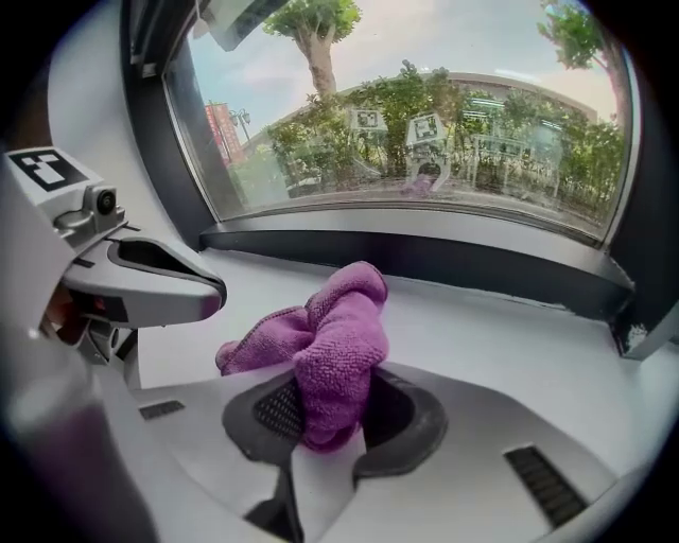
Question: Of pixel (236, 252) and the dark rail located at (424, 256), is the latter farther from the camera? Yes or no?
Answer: no

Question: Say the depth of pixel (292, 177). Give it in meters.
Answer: About 0.260 meters from the camera.

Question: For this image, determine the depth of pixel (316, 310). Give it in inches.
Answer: Roughly 4.1 inches.

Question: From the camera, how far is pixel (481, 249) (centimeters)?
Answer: 10.3 centimeters or so.

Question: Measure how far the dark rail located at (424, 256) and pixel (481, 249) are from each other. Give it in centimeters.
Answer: I get 4.8 centimeters.

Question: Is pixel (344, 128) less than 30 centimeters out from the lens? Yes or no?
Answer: yes

